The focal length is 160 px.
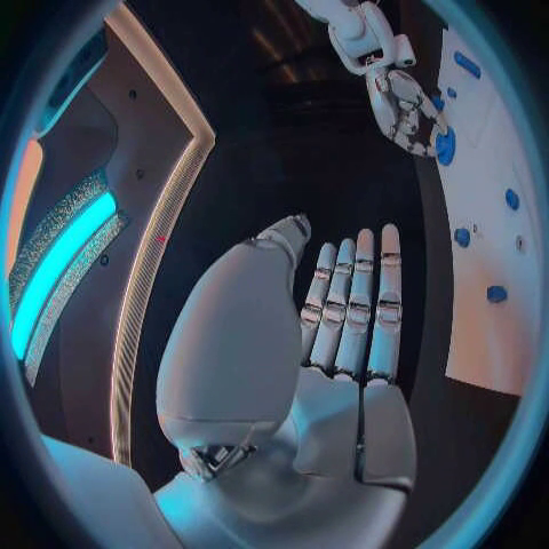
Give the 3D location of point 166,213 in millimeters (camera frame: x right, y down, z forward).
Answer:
(-1064, -472, 1229)

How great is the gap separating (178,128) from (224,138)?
1.866ft

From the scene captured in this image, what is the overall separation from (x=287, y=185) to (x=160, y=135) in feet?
4.963

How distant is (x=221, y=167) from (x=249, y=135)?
0.350 metres

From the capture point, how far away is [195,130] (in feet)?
4.454

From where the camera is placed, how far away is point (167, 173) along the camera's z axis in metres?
1.231

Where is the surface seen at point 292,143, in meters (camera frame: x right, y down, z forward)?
(0.105, -0.708, 0.904)

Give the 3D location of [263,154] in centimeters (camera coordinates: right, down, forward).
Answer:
(-9.4, -69.0, 99.1)

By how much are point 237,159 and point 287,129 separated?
1.470ft

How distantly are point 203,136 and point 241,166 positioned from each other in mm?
944

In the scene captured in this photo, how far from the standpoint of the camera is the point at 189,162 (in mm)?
1353

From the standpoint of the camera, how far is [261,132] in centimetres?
111.3

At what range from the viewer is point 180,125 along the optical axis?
4.070 ft

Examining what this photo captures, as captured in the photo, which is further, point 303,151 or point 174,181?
point 174,181

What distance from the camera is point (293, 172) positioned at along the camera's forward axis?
2.700 feet

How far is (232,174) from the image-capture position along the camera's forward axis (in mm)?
1081

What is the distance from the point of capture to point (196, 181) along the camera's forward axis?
4.454ft

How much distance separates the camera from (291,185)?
0.800 metres

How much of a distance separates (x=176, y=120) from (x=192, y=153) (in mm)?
416

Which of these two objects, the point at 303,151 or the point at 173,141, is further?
the point at 173,141

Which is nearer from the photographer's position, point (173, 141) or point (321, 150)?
point (321, 150)
